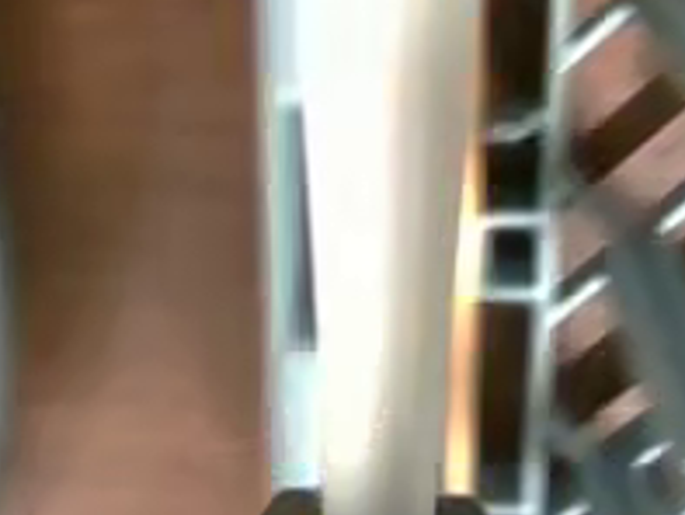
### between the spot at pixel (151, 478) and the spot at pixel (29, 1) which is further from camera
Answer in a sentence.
The farther one is the spot at pixel (151, 478).

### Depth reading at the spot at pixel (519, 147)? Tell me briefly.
Around 21.6 cm.

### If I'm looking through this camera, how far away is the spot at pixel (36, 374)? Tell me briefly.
Somewhere near 26.3 cm.

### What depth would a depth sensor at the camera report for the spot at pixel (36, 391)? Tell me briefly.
Somewhere near 26.5 cm.

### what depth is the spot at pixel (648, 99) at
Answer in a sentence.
The camera is 21.8 cm from the spot at pixel (648, 99).

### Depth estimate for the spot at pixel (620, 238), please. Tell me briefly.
21.5 cm or so.

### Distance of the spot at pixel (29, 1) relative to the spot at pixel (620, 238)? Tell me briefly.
Estimated: 12.7 cm.

